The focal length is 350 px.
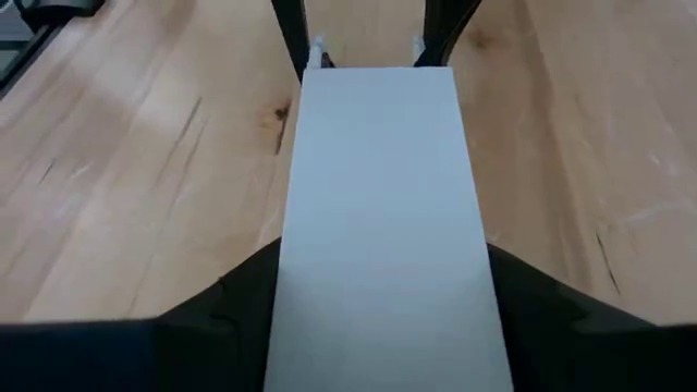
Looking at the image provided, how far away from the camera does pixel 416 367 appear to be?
0.067m

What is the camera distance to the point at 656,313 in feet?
0.362

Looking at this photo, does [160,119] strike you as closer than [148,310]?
No

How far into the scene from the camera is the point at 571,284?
0.386 ft

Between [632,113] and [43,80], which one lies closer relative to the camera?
[632,113]

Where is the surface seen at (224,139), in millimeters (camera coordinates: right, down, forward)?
(-59, -28, 168)

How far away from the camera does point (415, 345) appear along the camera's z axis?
0.068m

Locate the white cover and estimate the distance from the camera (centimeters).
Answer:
(380, 207), 8.4 centimeters

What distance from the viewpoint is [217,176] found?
157 mm

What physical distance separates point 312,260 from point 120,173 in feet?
0.439

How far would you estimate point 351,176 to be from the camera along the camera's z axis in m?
0.088

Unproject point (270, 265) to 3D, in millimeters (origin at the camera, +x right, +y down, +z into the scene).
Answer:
(-18, 16, 82)

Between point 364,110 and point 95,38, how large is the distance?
0.735 feet

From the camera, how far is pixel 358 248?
7.8cm

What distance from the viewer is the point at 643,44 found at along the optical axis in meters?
0.173

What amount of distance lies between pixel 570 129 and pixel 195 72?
0.191 meters

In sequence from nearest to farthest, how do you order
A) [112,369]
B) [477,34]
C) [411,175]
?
1. [112,369]
2. [411,175]
3. [477,34]

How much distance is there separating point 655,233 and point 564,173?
3.5cm
